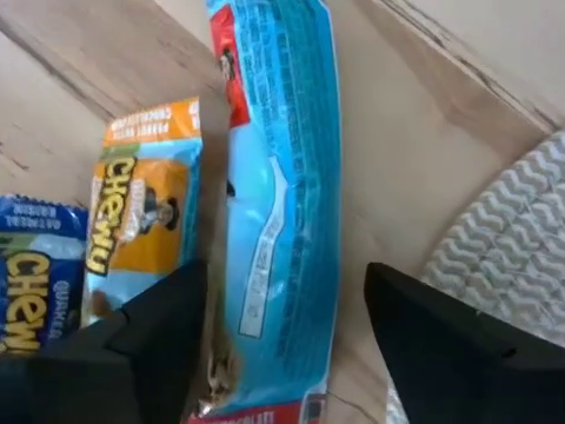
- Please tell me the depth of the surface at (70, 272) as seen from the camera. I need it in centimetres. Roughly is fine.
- The depth is 11 cm.
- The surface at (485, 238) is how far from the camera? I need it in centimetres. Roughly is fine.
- Close to 11 cm.
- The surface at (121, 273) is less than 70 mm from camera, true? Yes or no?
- no
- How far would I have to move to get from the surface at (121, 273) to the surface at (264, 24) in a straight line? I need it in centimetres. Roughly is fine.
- That's roughly 7 cm.
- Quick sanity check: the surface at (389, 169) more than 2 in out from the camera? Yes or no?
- yes
